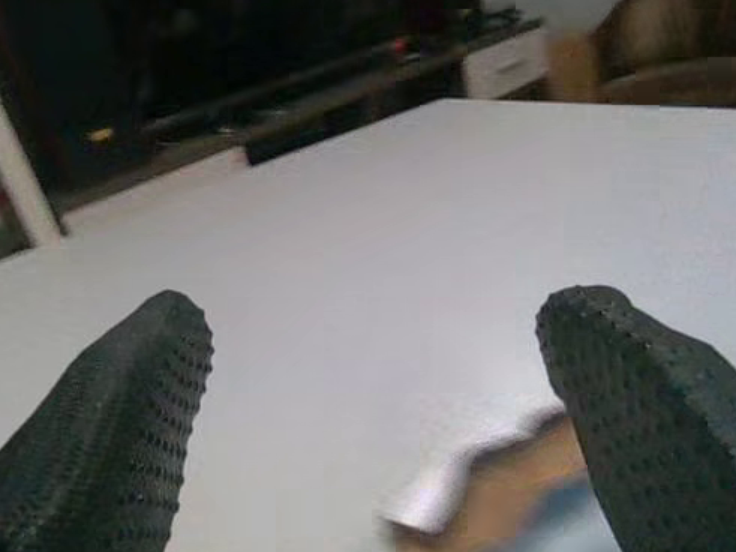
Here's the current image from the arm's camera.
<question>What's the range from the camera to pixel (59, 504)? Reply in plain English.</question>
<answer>Roughly 6 centimetres from the viewpoint.</answer>
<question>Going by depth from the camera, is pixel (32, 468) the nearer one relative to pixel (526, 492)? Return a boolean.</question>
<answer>True</answer>
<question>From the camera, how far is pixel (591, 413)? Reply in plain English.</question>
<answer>Its depth is about 9 centimetres.</answer>
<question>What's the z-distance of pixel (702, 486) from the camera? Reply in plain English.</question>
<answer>7 centimetres or so.</answer>
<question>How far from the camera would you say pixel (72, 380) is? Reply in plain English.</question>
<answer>Looks like 7 centimetres.</answer>
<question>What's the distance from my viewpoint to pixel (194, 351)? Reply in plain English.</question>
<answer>The camera is 10 centimetres from pixel (194, 351).</answer>
